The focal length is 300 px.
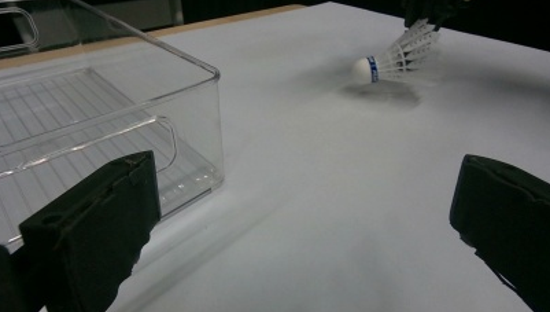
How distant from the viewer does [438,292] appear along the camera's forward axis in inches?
5.90

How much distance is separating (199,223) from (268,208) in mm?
42

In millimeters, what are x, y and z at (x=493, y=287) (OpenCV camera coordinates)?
(113, 68, 153)

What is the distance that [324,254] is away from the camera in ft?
0.535

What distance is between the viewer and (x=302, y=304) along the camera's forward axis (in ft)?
0.466

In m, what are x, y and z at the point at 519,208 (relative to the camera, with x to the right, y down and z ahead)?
(0.056, 0.012, 0.067)

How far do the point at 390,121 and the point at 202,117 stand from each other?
0.188 m

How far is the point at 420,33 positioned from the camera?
0.275m

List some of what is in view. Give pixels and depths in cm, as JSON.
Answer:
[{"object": "shuttlecock", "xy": [397, 55], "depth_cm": 28.1}]

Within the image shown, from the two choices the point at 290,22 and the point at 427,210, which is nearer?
the point at 427,210

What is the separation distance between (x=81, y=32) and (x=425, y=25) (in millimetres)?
342

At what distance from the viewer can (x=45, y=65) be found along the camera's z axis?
0.331 m

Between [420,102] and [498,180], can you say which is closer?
[498,180]

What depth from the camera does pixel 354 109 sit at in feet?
0.948

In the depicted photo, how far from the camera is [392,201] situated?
0.197 m

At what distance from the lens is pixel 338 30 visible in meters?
0.489

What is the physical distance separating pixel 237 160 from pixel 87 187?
156 millimetres

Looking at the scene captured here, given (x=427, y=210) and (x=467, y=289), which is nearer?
(x=467, y=289)
